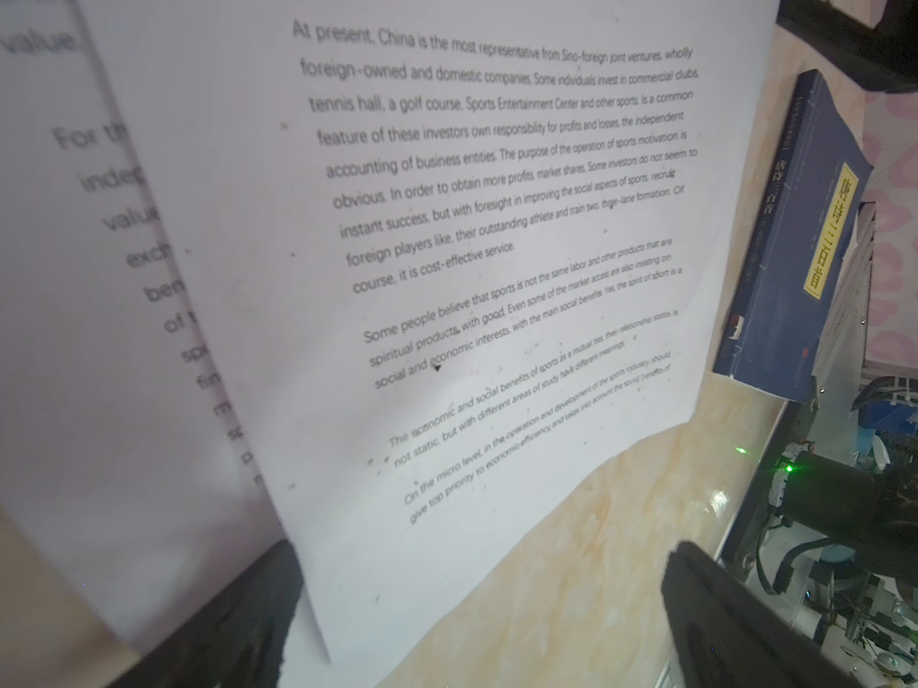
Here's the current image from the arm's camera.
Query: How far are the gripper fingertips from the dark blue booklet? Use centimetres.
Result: 31.0cm
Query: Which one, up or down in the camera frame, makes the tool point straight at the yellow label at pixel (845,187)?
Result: Up
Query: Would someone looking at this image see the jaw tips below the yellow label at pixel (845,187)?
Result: Yes
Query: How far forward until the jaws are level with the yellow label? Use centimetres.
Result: 24.8cm
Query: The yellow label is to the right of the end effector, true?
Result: Yes
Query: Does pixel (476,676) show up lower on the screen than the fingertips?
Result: Yes
